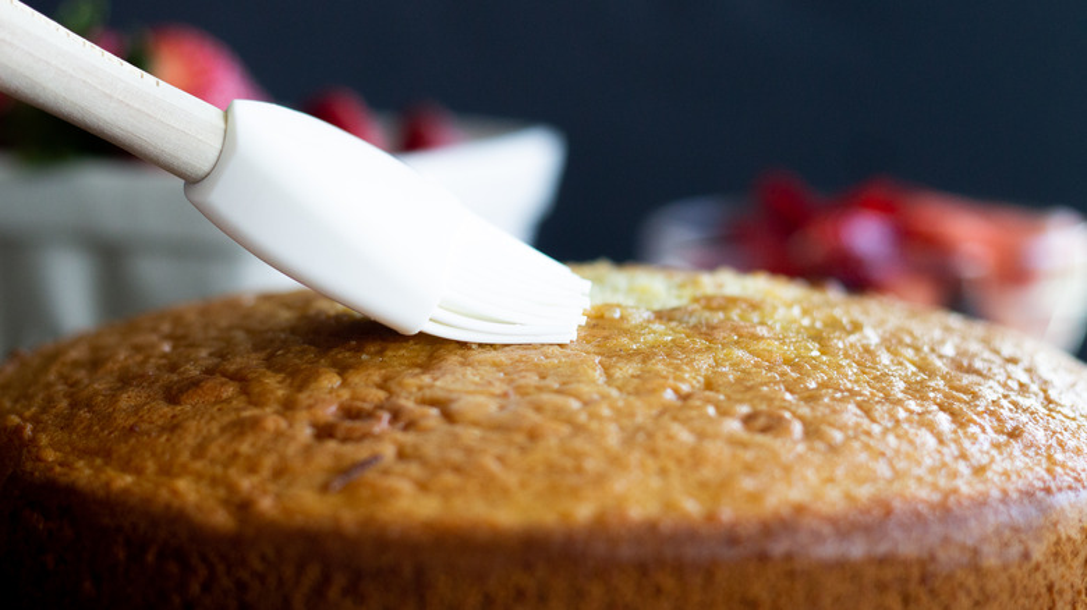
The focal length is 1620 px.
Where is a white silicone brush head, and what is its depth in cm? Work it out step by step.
Location: (381, 234)
Opposite edges: (219, 159), (576, 329)
Apparent size = sqrt((576 - 219)^2 + (329 - 159)^2) = 395 px
Real size: about 7.8 cm
Depth = focal length * real size / apparent size = 1620 * 7.8 / 395 = 32.0 cm
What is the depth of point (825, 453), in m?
0.303
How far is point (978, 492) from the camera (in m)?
0.305
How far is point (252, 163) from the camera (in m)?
0.307
